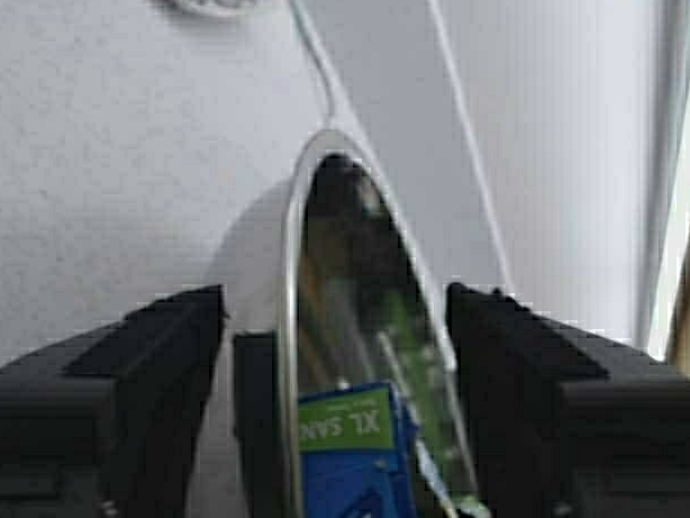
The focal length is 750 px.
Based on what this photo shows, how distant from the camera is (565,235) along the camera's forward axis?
89.7cm

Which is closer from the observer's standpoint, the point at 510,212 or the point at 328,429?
the point at 328,429

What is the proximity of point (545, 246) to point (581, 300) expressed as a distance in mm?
201

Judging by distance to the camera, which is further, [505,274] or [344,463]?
[505,274]

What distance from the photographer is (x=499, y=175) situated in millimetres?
746

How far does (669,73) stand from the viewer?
689 millimetres

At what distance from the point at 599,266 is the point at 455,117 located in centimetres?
42.0

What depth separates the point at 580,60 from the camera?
64.8cm

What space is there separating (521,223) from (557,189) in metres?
0.055

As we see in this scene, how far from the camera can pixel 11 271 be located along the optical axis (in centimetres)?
19.4

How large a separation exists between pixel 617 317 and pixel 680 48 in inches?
22.17

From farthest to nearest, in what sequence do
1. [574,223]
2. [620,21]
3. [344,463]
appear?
[574,223]
[620,21]
[344,463]

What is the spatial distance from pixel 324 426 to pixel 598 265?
0.840m

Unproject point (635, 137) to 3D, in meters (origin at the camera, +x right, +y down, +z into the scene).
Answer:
(0.295, -0.124, 0.764)

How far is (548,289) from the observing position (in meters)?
1.002

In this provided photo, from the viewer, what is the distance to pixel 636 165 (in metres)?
0.809

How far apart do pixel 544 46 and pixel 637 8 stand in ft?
0.250

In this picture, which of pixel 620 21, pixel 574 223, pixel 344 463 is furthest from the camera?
pixel 574 223

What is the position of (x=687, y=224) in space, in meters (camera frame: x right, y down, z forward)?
(0.397, -0.040, 0.870)

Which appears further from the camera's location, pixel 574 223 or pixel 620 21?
pixel 574 223

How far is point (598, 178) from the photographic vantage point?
0.816 m

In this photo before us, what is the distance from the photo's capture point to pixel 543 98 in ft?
2.235

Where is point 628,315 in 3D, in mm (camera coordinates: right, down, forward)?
(434, 86, 1142)
